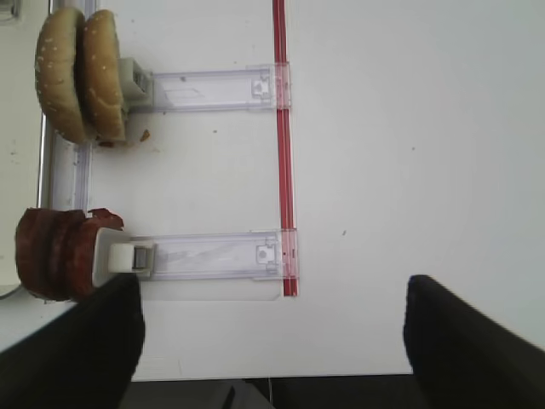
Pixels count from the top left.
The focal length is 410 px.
Does the extended centerline of the gripper come within 10 mm of the red strip located at x=284, y=152? Return a boolean.
false
Project the fingertip-to-red strip located at x=284, y=152 vector onto the approach axis: how long is it?
227 mm
